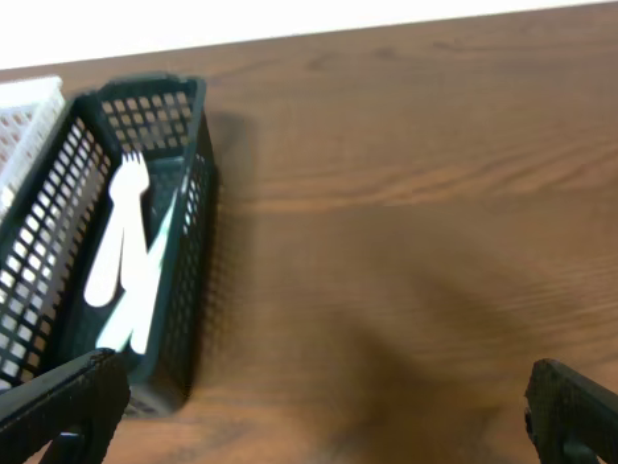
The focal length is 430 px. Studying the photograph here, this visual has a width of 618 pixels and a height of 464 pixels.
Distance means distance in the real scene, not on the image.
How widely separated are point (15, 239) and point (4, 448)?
292mm

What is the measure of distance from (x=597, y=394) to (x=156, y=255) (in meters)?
0.329

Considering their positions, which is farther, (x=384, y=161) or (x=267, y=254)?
(x=384, y=161)

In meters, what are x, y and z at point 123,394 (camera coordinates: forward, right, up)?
(0.100, -0.043, -0.037)

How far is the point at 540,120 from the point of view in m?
0.434

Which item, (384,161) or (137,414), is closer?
(137,414)

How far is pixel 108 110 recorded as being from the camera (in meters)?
0.400

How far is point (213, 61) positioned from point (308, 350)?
44.3 cm

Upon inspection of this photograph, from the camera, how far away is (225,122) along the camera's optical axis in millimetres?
490

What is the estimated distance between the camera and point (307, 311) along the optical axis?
0.322 meters

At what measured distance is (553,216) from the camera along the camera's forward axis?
13.87 inches

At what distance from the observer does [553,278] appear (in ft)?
1.032

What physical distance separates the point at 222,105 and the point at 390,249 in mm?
288

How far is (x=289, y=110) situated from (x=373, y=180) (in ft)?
0.496

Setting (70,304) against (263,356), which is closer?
(263,356)

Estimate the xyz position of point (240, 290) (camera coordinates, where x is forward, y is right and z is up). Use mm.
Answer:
(341, -53, -46)

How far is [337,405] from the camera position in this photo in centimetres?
27.5

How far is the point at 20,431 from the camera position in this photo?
6.7 centimetres

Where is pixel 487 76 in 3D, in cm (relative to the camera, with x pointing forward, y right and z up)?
(49.4, 21.1, 18.3)

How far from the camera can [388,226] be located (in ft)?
1.199

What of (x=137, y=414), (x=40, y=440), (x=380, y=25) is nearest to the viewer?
(x=40, y=440)

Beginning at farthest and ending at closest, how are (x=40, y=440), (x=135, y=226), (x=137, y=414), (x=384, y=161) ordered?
(x=384, y=161)
(x=135, y=226)
(x=137, y=414)
(x=40, y=440)

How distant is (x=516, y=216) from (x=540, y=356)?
0.126 m
